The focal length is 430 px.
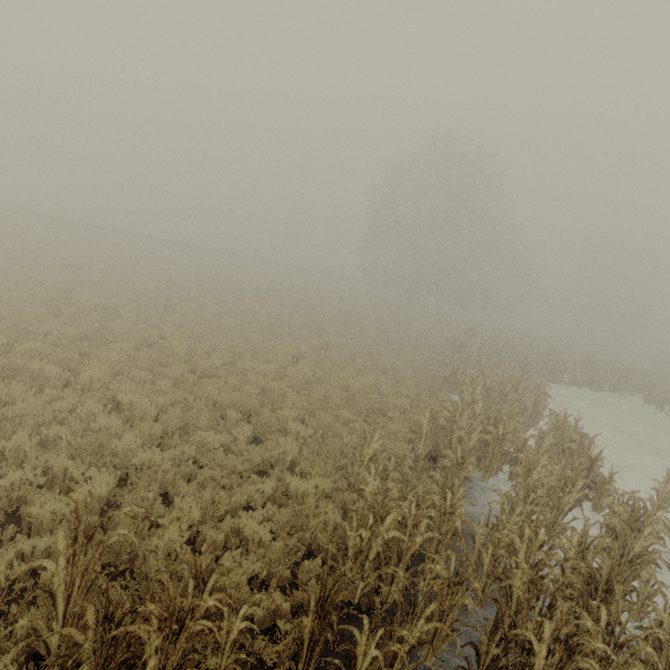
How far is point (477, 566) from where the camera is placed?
776 cm

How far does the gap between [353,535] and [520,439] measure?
672 centimetres

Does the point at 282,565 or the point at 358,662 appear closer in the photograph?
the point at 358,662

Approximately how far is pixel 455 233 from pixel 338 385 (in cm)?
2933

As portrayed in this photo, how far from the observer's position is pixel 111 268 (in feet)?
79.6

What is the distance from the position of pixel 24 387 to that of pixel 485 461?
36.1 ft

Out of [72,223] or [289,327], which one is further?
[72,223]

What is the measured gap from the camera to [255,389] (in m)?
12.6

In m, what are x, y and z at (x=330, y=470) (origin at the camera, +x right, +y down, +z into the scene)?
(-0.06, 2.86, 9.50)

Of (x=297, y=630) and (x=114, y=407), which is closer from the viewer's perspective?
(x=297, y=630)

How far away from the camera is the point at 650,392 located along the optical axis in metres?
27.4

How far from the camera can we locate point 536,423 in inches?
663

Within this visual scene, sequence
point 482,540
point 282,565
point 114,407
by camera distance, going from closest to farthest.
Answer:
1. point 282,565
2. point 482,540
3. point 114,407

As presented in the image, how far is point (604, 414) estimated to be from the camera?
2467 centimetres

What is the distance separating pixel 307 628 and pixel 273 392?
8811 millimetres

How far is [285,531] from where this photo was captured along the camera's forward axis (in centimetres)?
772

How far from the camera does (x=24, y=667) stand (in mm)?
4646

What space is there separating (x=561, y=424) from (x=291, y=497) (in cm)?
979

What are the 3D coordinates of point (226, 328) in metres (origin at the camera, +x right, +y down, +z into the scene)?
(-4.56, -0.31, 18.94)

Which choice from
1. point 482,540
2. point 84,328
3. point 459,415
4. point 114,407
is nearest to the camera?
point 482,540

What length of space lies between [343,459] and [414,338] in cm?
1945

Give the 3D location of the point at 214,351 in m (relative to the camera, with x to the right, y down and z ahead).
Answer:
(-4.08, 0.53, 15.33)

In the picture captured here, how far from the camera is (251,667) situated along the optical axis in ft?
18.2
